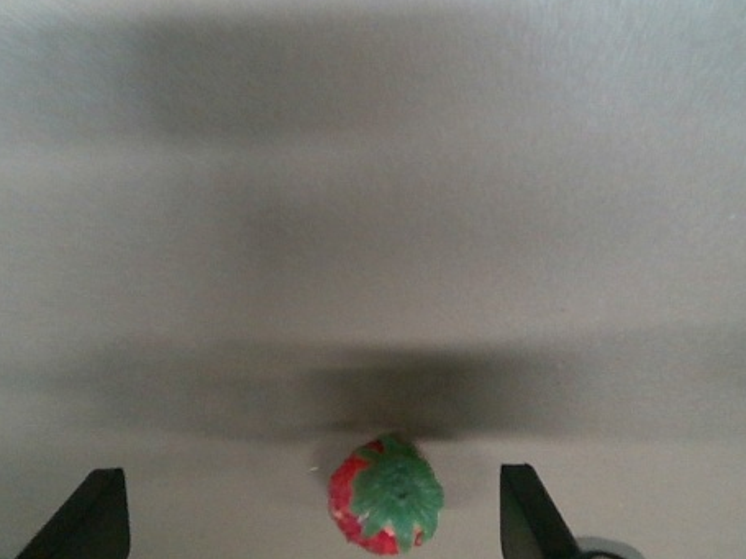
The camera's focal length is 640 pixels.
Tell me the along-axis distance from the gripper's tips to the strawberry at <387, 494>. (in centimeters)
About 0.9 cm.

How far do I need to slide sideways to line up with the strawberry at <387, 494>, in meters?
Right: 0.019 m.

